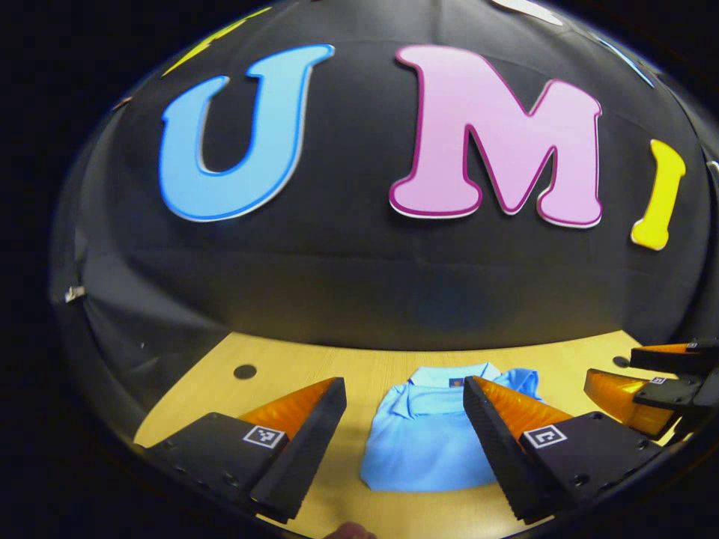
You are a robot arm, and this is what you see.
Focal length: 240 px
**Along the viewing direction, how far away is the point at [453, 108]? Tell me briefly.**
Approximately 8.4 inches.

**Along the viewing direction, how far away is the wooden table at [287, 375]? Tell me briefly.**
Approximately 15.5 inches.

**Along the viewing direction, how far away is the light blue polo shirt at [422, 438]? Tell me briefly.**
Approximately 9.5 inches.

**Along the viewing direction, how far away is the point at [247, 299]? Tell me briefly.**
Approximately 15.7 inches.

